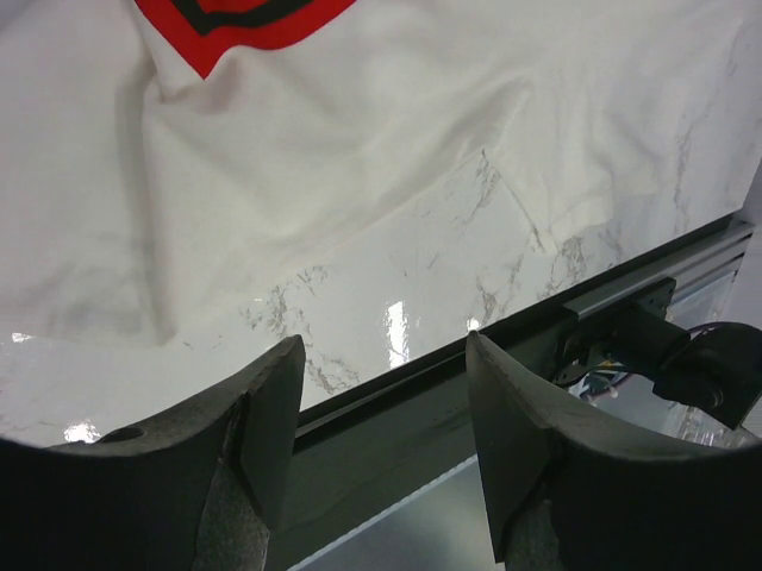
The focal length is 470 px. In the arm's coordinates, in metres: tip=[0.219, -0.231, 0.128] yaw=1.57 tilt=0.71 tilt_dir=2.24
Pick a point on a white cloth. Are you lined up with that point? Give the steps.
White cloth: pixel (164, 190)
Spot straight below the gripper: (254, 238)
Offset right in the picture ≈ -0.038 m
Offset up in the picture ≈ 0.030 m
Picture right, in the arm's axes = (cos(yaw), sin(yaw)) = (cos(1.57), sin(1.57)) = (0.001, 1.000)
Picture up, in the arm's axes = (-sin(yaw), cos(yaw)) = (-1.000, 0.001)
Move = offset right × picture right + offset up × picture up = -0.038 × (0.001, 1.000) + 0.030 × (-1.000, 0.001) = (-0.030, -0.038) m
New position = tip + move = (0.219, -0.231) + (-0.030, -0.038) = (0.189, -0.269) m
Length of the move = √((-0.030)² + (-0.038)²) = 0.048 m
Lined up (within 0.02 m)? 0.048 ≥ 0.02, so no
